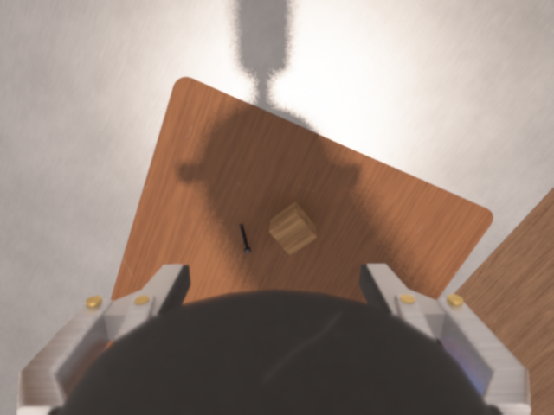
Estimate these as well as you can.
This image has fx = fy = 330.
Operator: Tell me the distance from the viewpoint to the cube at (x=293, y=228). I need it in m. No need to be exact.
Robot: It's roughly 0.27 m from the lens.
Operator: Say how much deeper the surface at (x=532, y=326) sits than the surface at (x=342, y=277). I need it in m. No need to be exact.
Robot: Something like 1.02 m.
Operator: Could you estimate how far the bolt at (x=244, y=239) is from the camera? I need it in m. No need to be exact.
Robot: Looks like 0.30 m.
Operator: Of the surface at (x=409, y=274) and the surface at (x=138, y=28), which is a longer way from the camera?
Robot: It would be the surface at (x=409, y=274).
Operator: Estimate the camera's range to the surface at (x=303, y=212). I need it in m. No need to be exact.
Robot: Somewhere near 0.29 m.
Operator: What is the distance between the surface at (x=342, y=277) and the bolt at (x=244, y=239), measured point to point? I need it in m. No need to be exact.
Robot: Estimated: 0.10 m.
